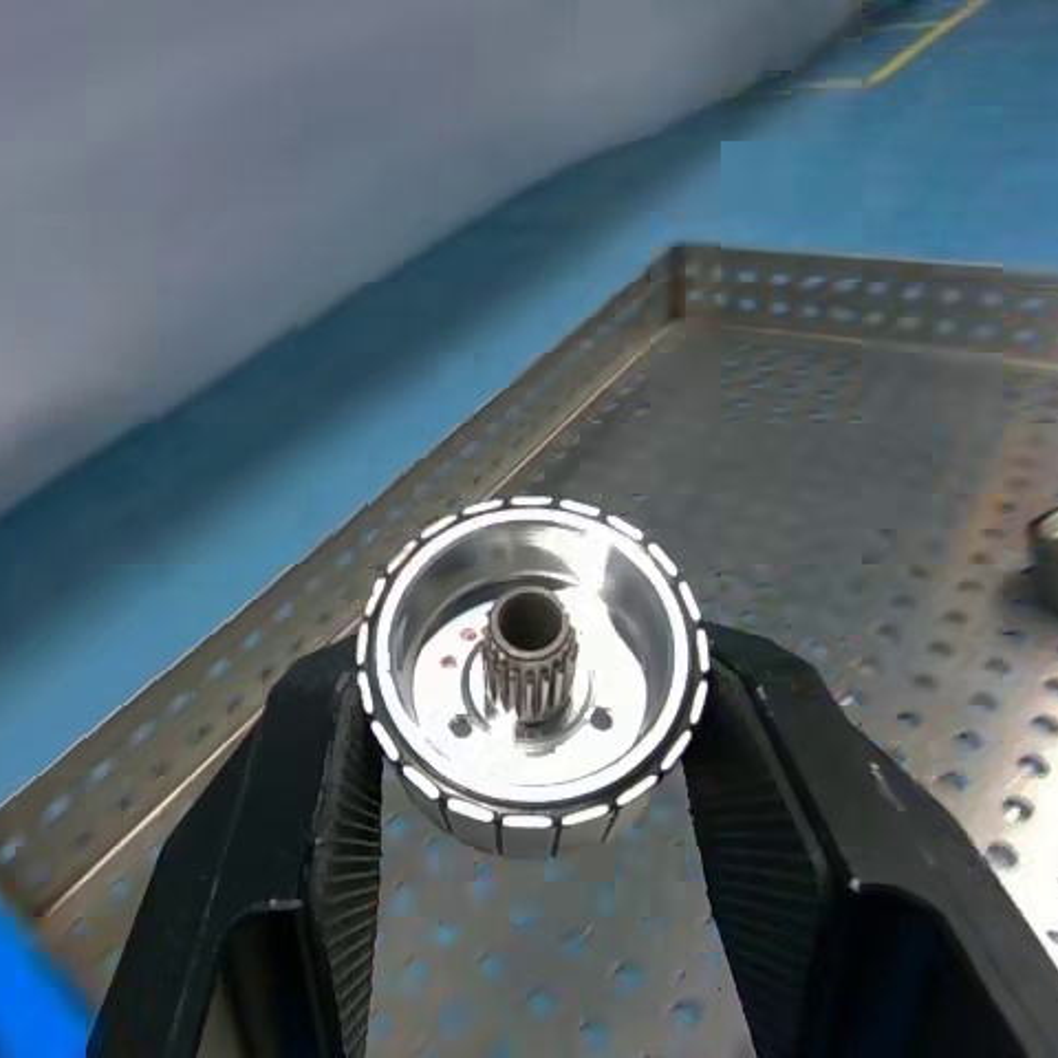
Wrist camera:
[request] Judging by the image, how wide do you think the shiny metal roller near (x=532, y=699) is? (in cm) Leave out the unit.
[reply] 3.4
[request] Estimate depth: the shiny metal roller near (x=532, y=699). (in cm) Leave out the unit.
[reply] 8.5
